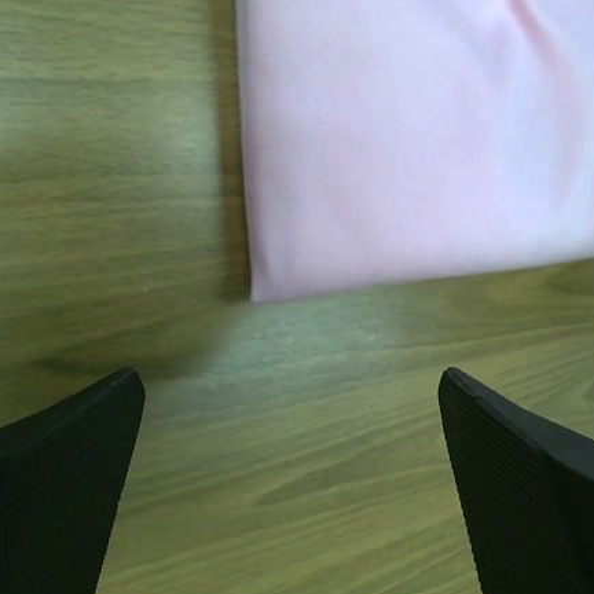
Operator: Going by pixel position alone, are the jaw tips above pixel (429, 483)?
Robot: yes
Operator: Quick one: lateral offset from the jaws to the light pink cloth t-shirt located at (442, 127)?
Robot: right 4.8 centimeters
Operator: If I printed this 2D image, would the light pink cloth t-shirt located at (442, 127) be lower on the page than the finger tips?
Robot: no
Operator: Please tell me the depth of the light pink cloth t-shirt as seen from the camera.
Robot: 17.1 centimeters
